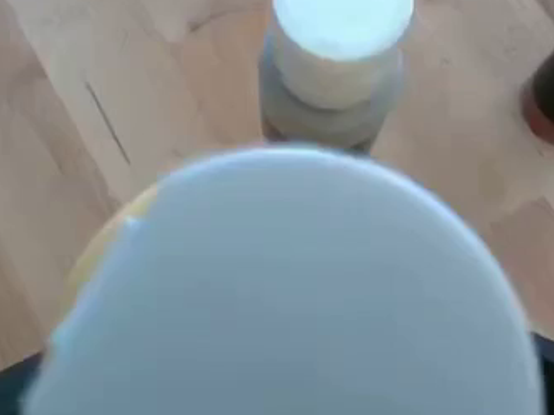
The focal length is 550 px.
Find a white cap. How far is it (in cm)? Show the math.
Position in the image: (342, 2)
Endpoints: (274, 35), (402, 35)
Apparent size = 402 − 274 = 128 px
True size ≈ 2.4 cm
Distance from the camera = focal length × true size / apparent size = 550 × 2.4 / 128 = 10.3 cm
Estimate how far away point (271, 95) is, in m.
0.12
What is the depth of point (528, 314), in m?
0.19
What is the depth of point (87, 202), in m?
0.20
